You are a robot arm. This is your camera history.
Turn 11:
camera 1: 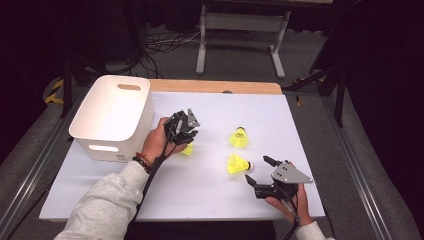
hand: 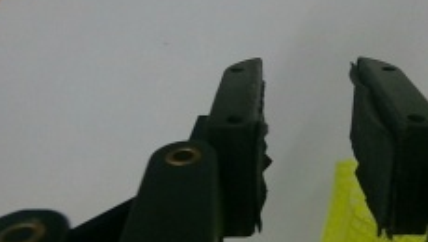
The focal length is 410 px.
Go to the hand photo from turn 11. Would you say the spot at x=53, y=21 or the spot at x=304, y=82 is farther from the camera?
the spot at x=53, y=21
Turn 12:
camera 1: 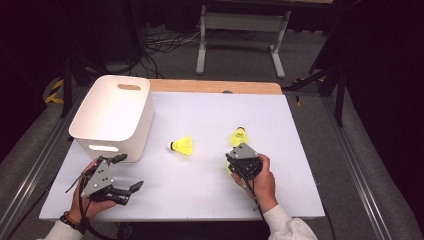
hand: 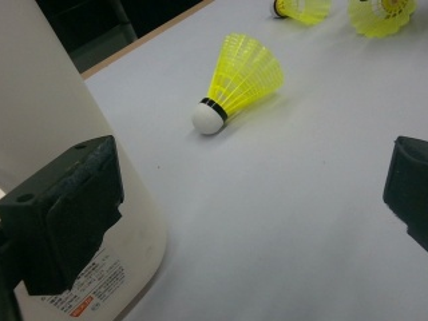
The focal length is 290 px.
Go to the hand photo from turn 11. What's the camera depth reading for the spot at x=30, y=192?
22.3 centimetres
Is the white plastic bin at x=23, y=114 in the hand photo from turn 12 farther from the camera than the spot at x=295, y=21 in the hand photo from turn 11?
no
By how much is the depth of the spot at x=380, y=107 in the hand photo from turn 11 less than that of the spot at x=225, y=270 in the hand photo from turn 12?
6.9 centimetres
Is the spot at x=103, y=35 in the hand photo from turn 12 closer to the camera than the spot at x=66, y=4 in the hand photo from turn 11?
no
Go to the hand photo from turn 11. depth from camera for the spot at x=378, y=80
9.0 centimetres
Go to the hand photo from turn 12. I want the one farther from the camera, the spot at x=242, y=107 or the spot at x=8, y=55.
the spot at x=242, y=107
